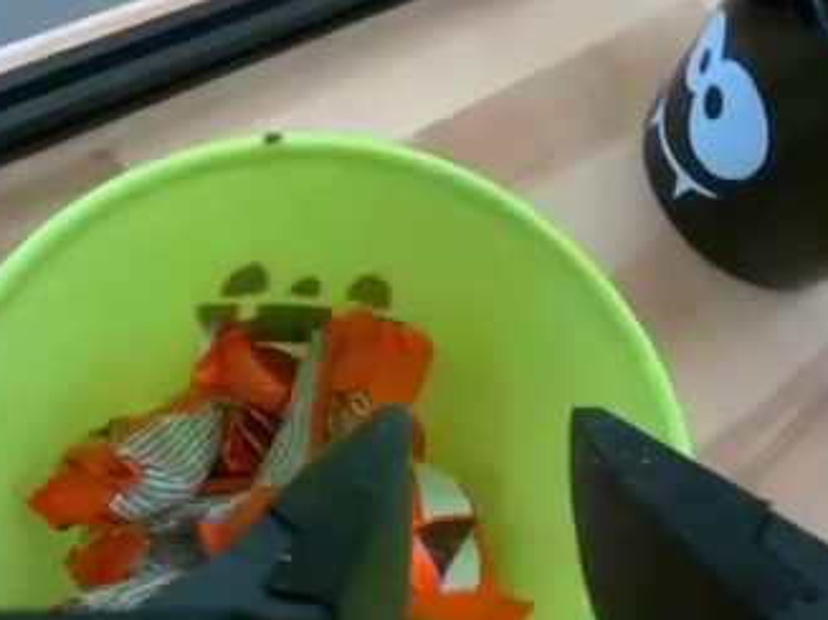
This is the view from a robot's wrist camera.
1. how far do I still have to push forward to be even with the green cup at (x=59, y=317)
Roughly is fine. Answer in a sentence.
Ignoring sideways offset, the green cup at (x=59, y=317) is ahead of the fingertips along the tool axis by 6 centimetres.
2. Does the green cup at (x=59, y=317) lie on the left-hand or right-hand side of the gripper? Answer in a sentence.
The green cup at (x=59, y=317) is positioned to the gripper's left.
